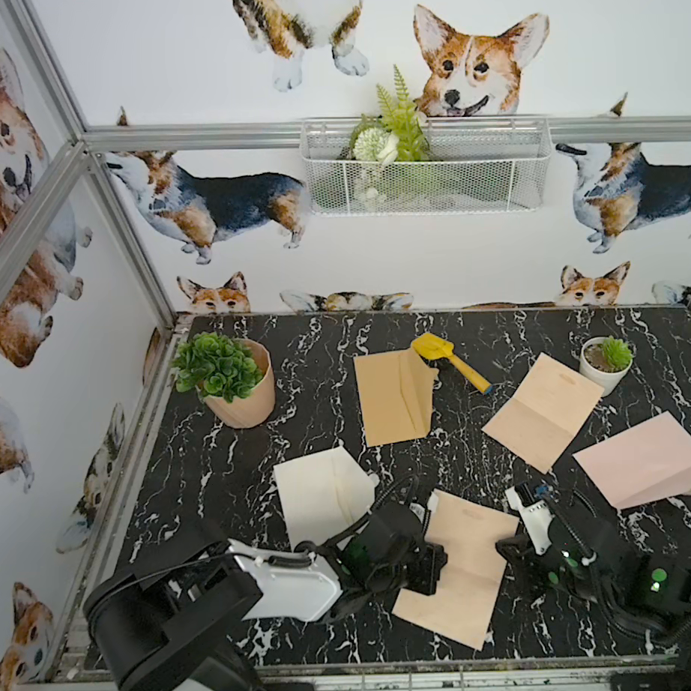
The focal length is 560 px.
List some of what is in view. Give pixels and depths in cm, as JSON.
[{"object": "pink envelope", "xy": [657, 459], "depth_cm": 101.2}, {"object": "brown kraft envelope", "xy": [396, 388], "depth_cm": 110.5}, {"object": "fern and white flower", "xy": [386, 139], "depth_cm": 83.6}, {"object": "small plant in white pot", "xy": [608, 359], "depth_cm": 102.7}, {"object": "green plant in terracotta pot", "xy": [236, 377], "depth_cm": 92.9}, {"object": "yellow toy shovel", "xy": [434, 348], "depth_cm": 115.1}]
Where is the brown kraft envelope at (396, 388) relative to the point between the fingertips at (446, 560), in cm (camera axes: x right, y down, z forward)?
-8.4, -26.1, 22.2
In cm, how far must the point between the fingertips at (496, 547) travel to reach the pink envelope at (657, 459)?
38.6
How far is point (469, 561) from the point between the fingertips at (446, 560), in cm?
3.8
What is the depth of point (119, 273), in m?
1.110
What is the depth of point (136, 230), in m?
1.093
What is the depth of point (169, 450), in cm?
102.6
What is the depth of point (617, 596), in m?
0.615
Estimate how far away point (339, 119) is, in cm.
90.2
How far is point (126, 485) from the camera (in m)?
1.006
